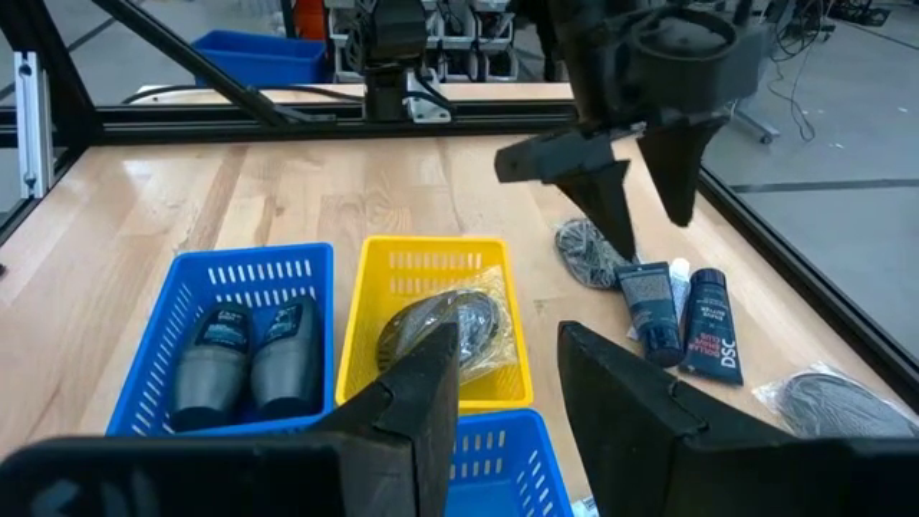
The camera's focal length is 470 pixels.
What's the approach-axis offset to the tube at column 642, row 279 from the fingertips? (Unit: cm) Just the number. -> 27.4
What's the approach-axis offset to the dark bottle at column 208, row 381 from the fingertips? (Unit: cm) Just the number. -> 13.8
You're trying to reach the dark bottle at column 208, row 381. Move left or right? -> left
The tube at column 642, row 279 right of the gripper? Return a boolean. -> true
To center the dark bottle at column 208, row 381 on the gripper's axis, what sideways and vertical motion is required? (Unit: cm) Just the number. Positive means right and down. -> -16.2, 10.9
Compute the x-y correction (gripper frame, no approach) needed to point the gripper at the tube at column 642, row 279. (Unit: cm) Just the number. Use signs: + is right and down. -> 14.5, 9.9
